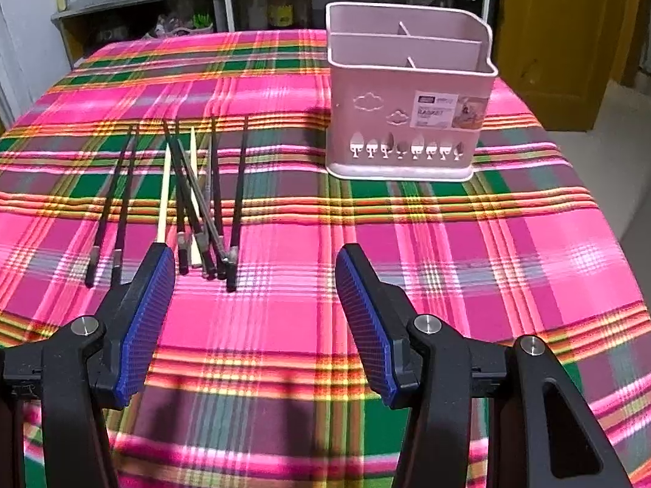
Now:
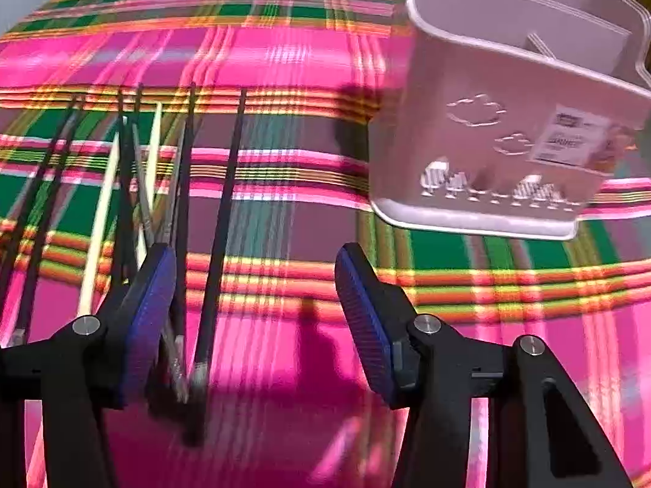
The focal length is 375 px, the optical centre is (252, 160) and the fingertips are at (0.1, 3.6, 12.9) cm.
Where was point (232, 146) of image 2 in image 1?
[242, 146]
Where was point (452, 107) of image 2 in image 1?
[355, 101]
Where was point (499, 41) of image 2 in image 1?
[378, 63]
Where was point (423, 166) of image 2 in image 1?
[349, 139]
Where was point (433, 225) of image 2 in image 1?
[364, 176]
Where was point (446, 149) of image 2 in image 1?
[358, 127]
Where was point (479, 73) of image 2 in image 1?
[364, 82]
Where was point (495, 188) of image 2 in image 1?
[397, 147]
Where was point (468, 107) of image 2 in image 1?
[364, 100]
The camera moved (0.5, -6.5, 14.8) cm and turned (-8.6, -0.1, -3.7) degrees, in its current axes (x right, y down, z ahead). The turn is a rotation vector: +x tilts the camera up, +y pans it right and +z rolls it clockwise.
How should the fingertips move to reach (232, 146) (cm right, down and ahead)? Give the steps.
In image 1: (242, 146)
Lens distortion: small
Corrected for the turn = (242, 146) rotated by (8.6, 0.1, 3.7) degrees = (245, 88)
Shift in y = 88 − 146 = -58 px
Pixels from centre = 88 − 160 = -72 px
Depth = (focal length × move down − pixels from centre × move ahead) ÷ shift = (375 × (-6.5) − (-72) × 14.8) ÷ (-58) = (-2437.5 − (-1065.6)) ÷ (-58) = -1371.9 ÷ (-58) = 23.7 cm
Right of the camera = (x − centre x) × depth ÷ focal length = (232 − 252) × 23.7 ÷ 375 = -1.3 cm
Down from the camera = (y − centre y) × depth ÷ focal length = (146 − 160) × 23.7 ÷ 375 = -0.9 cm
Offset = (right, down, depth) − fingertips = (-1.3, -0.9, 23.7) − (0.1, 3.6, 12.9) = (-1.4, -4.5, 10.8) cm
Between the fingers? no
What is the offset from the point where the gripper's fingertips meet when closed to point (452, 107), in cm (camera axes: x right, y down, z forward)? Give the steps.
In image 1: (355, 101)
Lens distortion: too large to triangulate
Estimated depth ≈ 14.1 cm
Right of the camera ≈ 8.4 cm
Down from the camera ≈ -2.2 cm
Offset = (right, down, depth) − fingertips = (8.4, -2.2, 14.1) − (0.1, 3.6, 12.9) = (8.3, -5.8, 1.2) cm
Between the fingers? no
